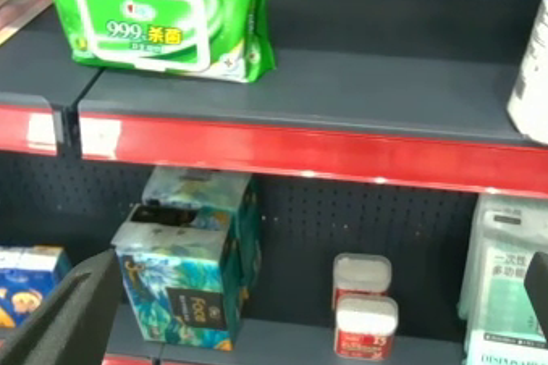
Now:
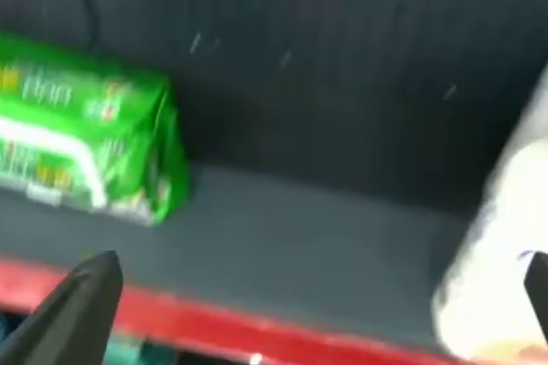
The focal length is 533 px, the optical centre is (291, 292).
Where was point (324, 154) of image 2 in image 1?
[380, 39]
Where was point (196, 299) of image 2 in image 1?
[299, 123]
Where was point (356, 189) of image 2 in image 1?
[415, 57]
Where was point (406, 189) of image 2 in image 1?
[458, 54]
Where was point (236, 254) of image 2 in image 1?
[325, 97]
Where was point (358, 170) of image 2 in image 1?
[412, 47]
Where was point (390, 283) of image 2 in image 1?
[465, 105]
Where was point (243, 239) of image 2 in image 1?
[328, 89]
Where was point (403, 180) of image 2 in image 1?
[453, 50]
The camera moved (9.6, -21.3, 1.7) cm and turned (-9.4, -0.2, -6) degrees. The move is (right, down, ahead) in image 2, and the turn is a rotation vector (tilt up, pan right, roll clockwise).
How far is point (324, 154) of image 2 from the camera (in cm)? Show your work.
Match in image 1: (380, 39)
Lens distortion: small
Without the rotation = (380, 39) rotated by (9.4, 0.2, 6) degrees = (424, -66)
Parallax in y = -66 - 154 = -220 px
Pixels from centre = -66 - 292 = -358 px
Depth = (focal length · move down - pixels from centre · move ahead) / parallax = (533 · (-21.3) - (-358) · 1.7) / (-220) = (-11352.9 - (-608.6)) / (-220) = -10744.3 / (-220) = 48.8 cm
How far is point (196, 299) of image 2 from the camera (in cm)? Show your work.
Match in image 1: (299, 123)
Lens distortion: small
Without the rotation = (299, 123) rotated by (9.4, 0.2, 6) degrees = (325, 23)
Parallax in y = 23 - 299 = -276 px
Pixels from centre = 23 - 292 = -269 px
Depth = (focal length · move down - pixels from centre · move ahead) / parallax = (533 · (-21.3) - (-269) · 1.7) / (-276) = (-11352.9 - (-457.3)) / (-276) = -10895.6 / (-276) = 39.5 cm
